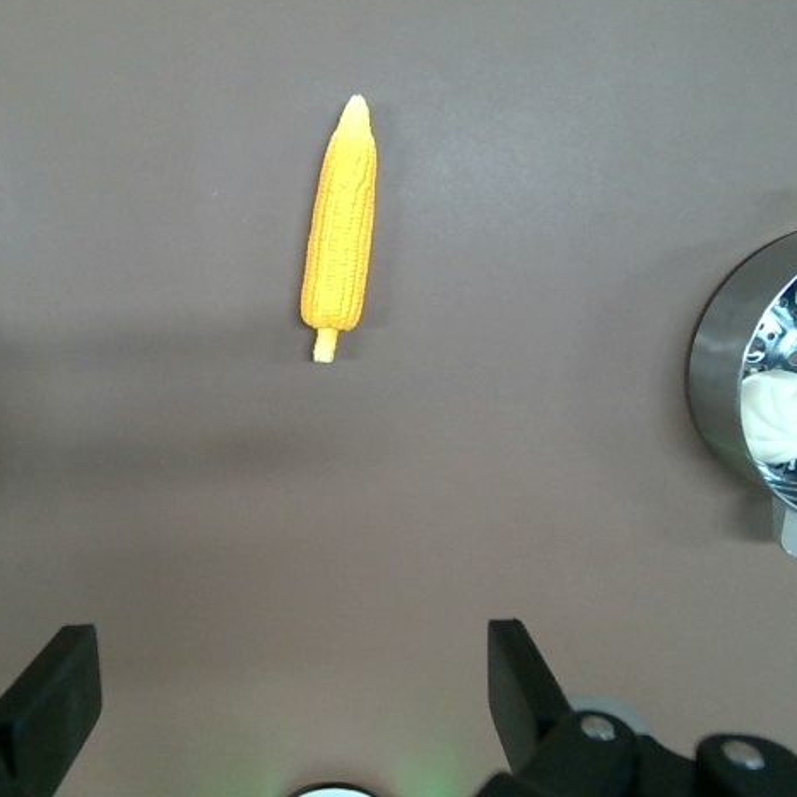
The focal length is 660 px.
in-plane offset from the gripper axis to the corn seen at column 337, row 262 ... right by 1.3 cm; up by 11.7 cm
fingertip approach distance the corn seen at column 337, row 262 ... 36.9 cm
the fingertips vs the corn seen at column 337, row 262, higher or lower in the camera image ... lower
